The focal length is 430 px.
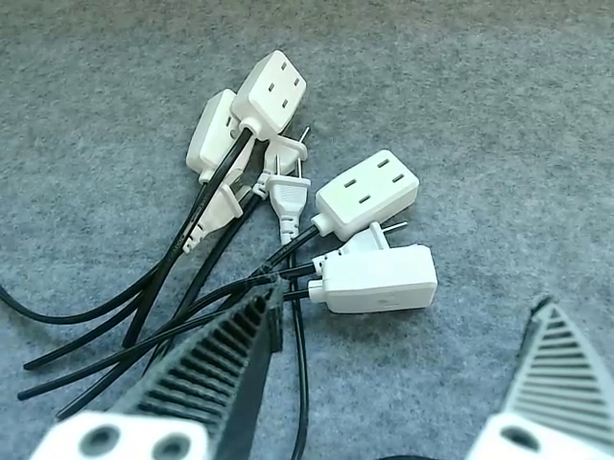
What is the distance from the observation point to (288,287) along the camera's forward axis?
232 millimetres

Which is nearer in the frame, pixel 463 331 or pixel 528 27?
pixel 463 331

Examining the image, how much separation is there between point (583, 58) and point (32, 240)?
1.260 ft

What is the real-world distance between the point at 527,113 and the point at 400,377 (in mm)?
193

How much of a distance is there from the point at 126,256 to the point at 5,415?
0.10 m

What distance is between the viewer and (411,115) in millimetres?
292

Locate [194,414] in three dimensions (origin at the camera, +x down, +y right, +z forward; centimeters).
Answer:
(3.6, -2.2, 8.5)

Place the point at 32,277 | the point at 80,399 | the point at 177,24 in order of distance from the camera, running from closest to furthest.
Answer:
the point at 80,399 → the point at 32,277 → the point at 177,24

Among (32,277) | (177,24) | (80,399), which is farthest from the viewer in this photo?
(177,24)

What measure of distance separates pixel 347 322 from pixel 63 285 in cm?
16.7

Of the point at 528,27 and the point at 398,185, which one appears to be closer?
the point at 398,185

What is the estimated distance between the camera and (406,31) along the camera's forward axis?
0.33 metres

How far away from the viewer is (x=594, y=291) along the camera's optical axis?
8.89 inches

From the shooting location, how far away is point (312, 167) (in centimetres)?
27.7

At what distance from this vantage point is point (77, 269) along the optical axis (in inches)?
10.21

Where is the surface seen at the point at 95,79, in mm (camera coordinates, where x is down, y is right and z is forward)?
(-117, -164, 335)

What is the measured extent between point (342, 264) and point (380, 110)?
13.8cm

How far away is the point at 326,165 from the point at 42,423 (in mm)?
207

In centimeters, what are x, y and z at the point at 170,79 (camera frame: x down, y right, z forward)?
(-11.6, -10.6, 33.1)

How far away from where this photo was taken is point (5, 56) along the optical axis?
349mm

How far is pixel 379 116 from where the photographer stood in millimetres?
293

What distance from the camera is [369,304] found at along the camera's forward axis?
0.21m

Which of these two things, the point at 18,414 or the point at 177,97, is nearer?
the point at 18,414
